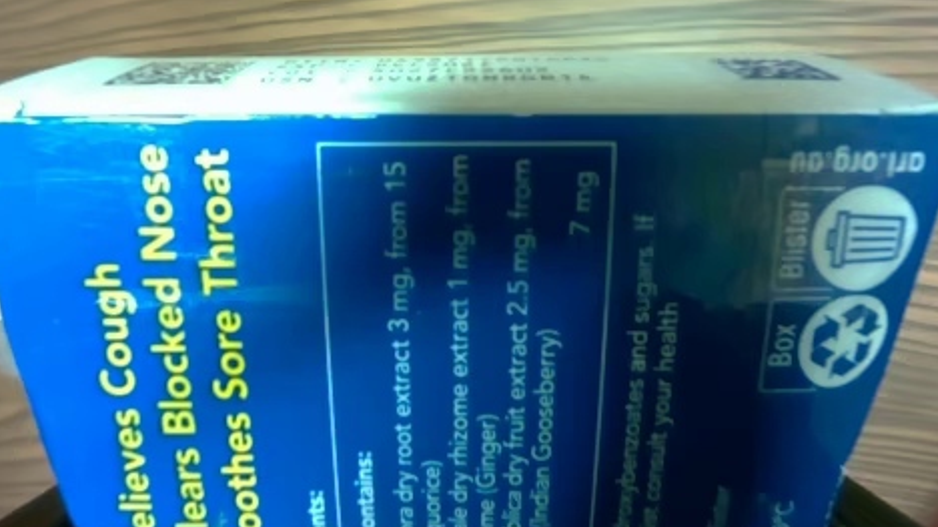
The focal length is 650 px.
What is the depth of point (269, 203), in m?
0.054
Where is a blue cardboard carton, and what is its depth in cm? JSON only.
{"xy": [453, 311], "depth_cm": 5.7}
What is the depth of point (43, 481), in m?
0.405
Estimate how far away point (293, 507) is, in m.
0.064
